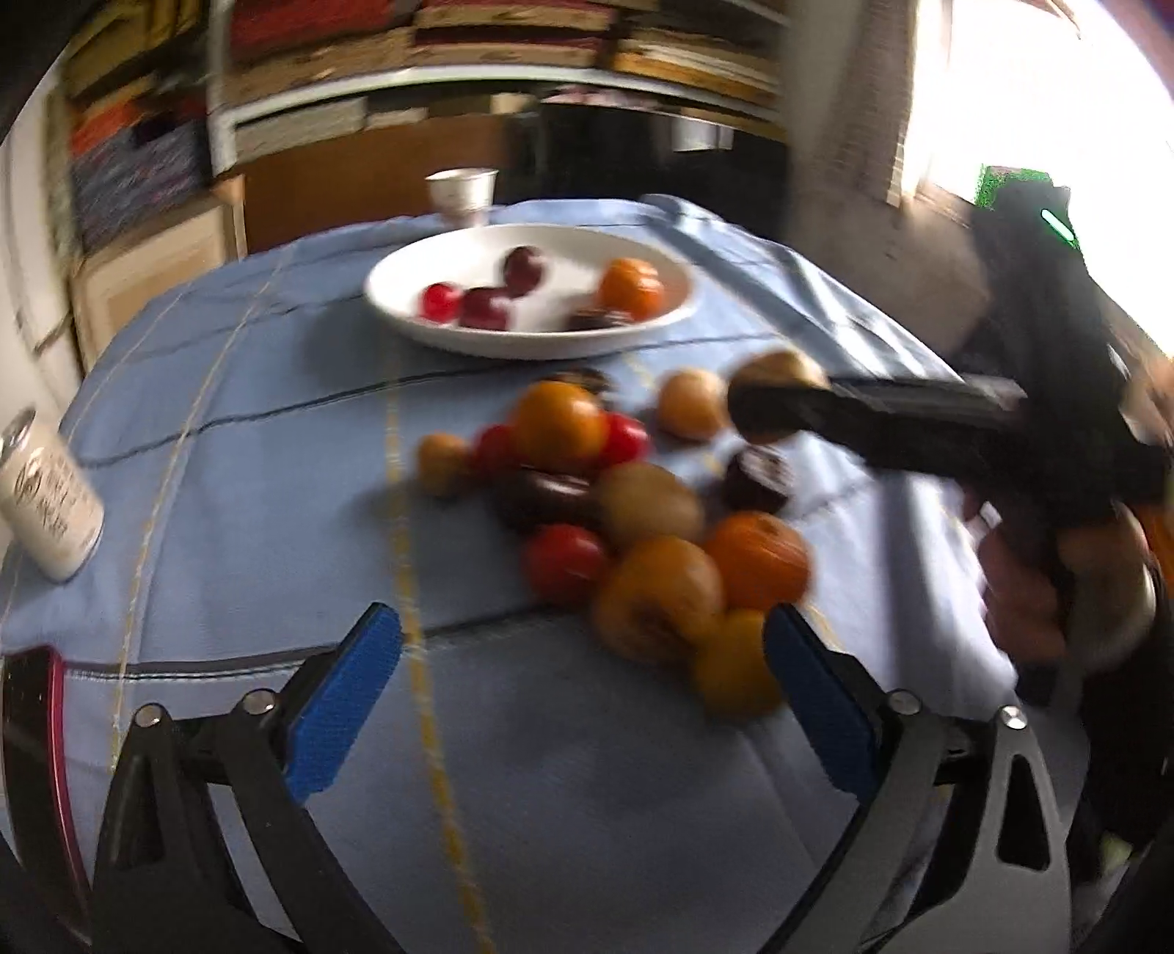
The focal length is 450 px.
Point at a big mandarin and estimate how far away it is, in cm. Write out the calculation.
Position in the image: (560, 425)
Endpoints: (514, 413), (603, 442)
Apparent size = sqrt((603 - 514)^2 + (442 - 413)^2) = 94 px
True size ≈ 3.9 cm
Distance from the camera = focal length * true size / apparent size = 450 * 3.9 / 94 = 18.7 cm
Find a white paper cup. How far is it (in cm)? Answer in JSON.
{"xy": [462, 194], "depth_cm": 42.6}
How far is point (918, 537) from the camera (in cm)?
19.2
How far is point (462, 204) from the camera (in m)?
0.43
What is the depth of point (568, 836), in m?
0.11
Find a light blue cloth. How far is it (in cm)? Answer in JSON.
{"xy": [621, 823], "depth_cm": 11.1}
